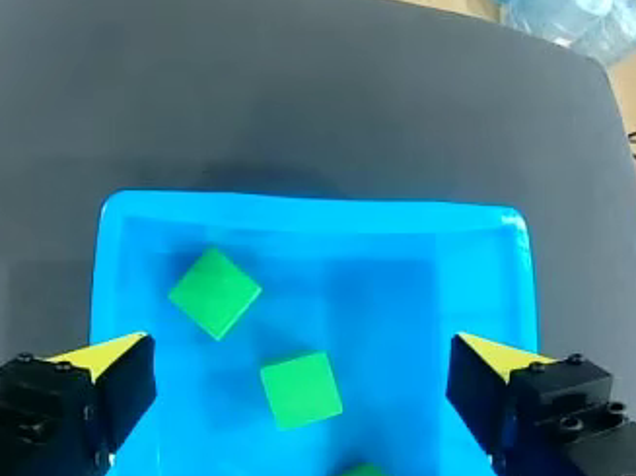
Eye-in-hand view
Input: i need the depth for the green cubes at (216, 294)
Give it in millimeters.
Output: 169mm
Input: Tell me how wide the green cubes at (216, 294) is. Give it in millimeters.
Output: 30mm
